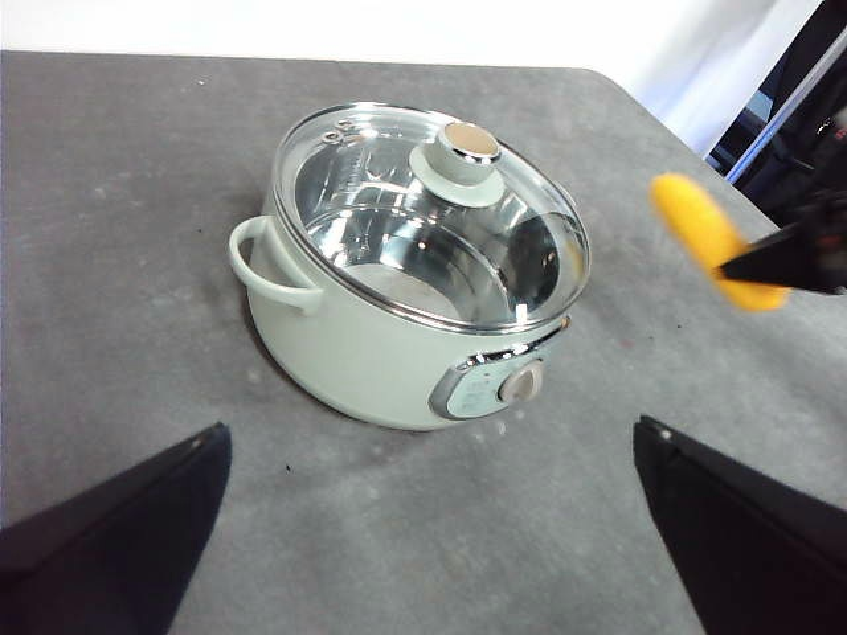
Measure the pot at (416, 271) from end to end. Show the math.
Real size ≈ 21.6 cm
Opposite edges: (266, 197), (554, 341)
Apparent size = √((554 − 266)² + (341 − 197)²) = 322 px
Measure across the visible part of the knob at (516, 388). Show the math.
Real size ≈ 3.3 cm
Opposite edges: (501, 399), (541, 373)
Apparent size = √((541 − 501)² + (399 − 373)²) = 48 px
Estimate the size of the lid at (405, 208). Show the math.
Real size ≈ 23.4 cm
Opposite edges: (275, 161), (586, 274)
Apparent size = √((586 − 275)² + (274 − 161)²) = 331 px
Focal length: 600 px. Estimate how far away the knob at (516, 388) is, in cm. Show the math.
Distance from the camera = focal length × real size / apparent size = 600 × 3.3 / 48 = 41.2 cm
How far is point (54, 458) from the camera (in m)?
0.37
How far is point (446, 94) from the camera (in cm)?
85.8
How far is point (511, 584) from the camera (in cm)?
41.4
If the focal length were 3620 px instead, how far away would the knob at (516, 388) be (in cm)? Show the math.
Distance from the camera = focal length × real size / apparent size = 3620 × 3.3 / 48 = 248.9 cm
